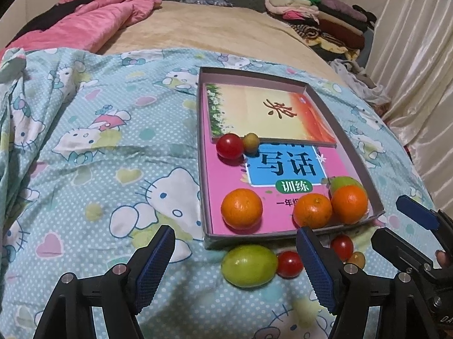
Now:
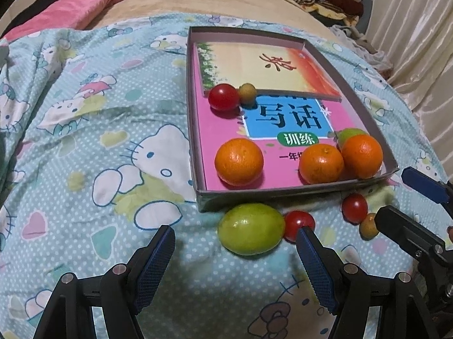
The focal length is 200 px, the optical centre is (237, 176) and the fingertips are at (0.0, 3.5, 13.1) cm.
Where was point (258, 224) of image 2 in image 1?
[255, 262]
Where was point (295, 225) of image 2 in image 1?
[287, 264]
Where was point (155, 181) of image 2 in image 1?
[168, 220]
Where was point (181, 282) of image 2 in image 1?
[189, 307]
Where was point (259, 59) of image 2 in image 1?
[263, 105]
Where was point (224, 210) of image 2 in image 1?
[226, 249]
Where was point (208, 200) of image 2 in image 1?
[215, 241]
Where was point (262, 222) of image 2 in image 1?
[259, 261]
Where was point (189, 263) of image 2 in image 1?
[197, 292]
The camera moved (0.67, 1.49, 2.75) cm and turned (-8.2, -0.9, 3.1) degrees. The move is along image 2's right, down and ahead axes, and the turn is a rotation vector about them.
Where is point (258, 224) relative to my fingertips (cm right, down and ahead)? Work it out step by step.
Match in image 1: (255, 262)
Lens distortion: small
With the camera's turn undone = (255, 262) rotated by (8.2, 0.9, -3.1) degrees = (261, 229)
Shift in y = 229 - 224 = 5 px, too small to triangulate
Estimated depth ≈ 13.2 cm
Right of the camera = (x - centre x) * depth / focal length = (258 - 237) * 13.2 / 200 = 1.4 cm
Down from the camera = (y - centre y) * depth / focal length = (224 - 176) * 13.2 / 200 = 3.2 cm
From the fingertips = (right, down, depth) - fingertips = (1.4, 3.2, 13.2) - (0.0, 3.5, 13.1) = (1.4, -0.3, 0.1) cm
Is that point where the fingertips would close? yes
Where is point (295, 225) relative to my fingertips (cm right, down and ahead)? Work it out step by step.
Match in image 1: (287, 264)
Lens distortion: too large to triangulate
Estimated depth ≈ 14.9 cm
Right of the camera ≈ 4.6 cm
Down from the camera ≈ 3.9 cm
From the fingertips = (right, down, depth) - fingertips = (4.6, 3.9, 14.9) - (0.0, 3.5, 13.1) = (4.6, 0.4, 1.8) cm
Is that point where the fingertips would close? no
